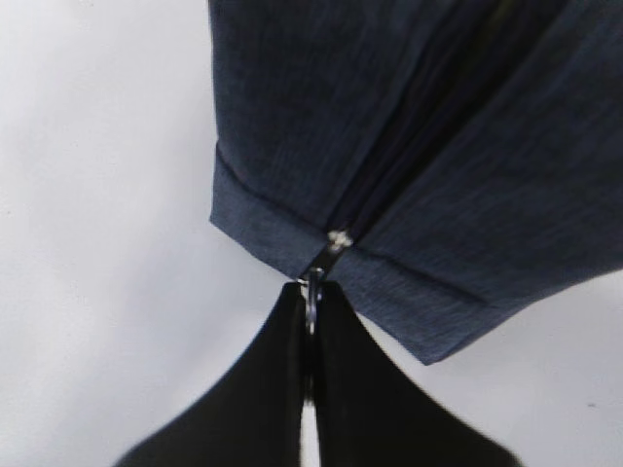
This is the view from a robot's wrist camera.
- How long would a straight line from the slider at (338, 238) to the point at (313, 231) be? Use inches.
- 0.3 inches
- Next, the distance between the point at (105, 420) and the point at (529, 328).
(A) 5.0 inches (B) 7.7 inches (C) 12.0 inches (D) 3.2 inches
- (B)
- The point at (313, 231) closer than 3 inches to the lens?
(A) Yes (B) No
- (B)
